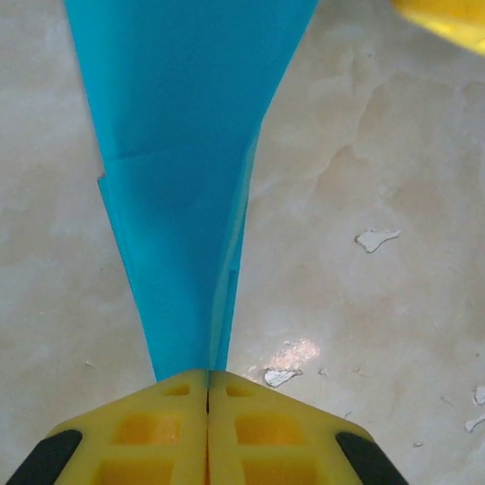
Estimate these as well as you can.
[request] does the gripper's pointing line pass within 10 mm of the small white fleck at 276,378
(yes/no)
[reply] no
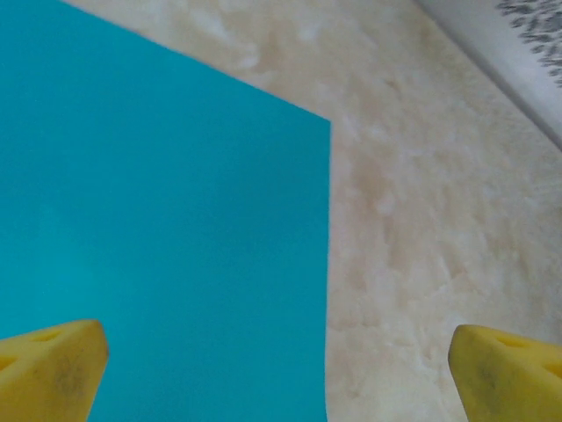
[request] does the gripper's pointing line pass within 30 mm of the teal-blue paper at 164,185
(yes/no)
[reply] no
